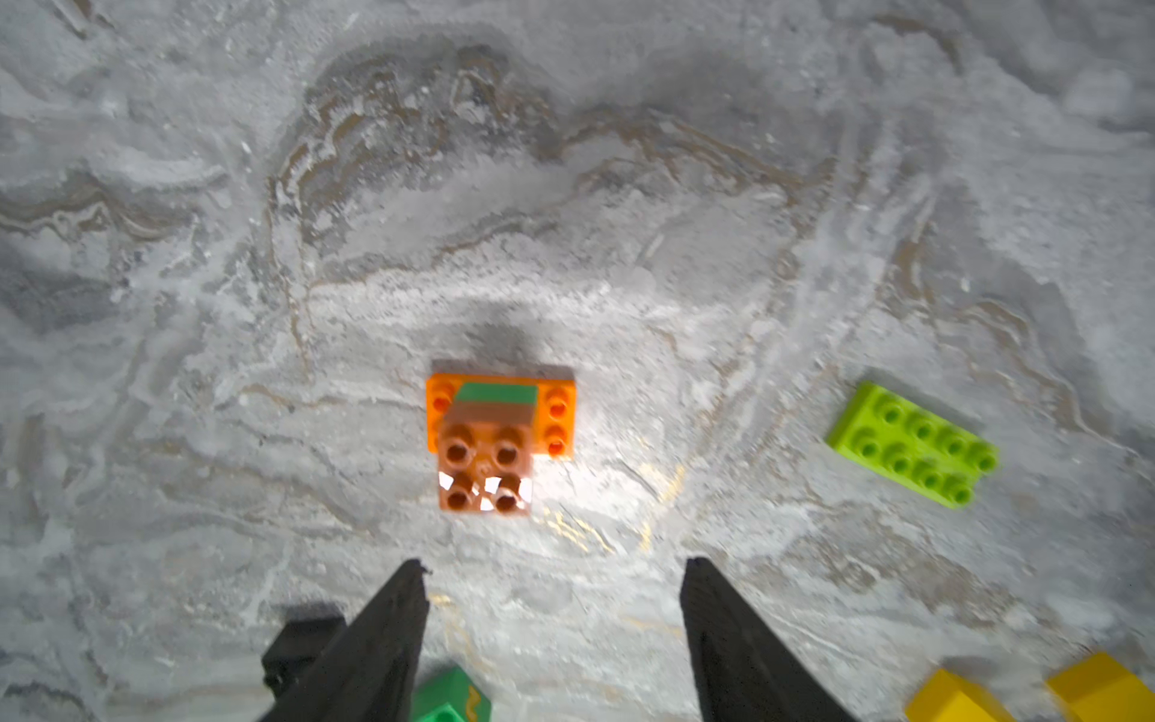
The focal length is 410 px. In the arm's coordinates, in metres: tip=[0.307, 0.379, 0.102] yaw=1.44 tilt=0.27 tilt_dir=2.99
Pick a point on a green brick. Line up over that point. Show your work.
Green brick: pixel (888, 434)
Going straight down, the gripper lands at: (561, 444)
Gap right in the image ≈ 0.142 m
Gap up in the image ≈ 0.005 m
Image right, in the arm's axes = (cos(yaw), sin(yaw)) = (cos(1.44), sin(1.44)) = (0.130, 0.991)
Image up, in the arm's axes = (-sin(yaw), cos(yaw)) = (-0.991, 0.130)
Move = gap right · image right + gap up · image up = 0.142 · (0.130, 0.991) + 0.005 · (-0.991, 0.130) = (0.014, 0.141) m
Goal = tip + move = (0.307, 0.379) + (0.014, 0.141) = (0.321, 0.520) m
Distance to move = √(0.014² + 0.141²) = 0.142 m
Lined up before moving (within 0.02 m)? 0.142 ≥ 0.02, so no
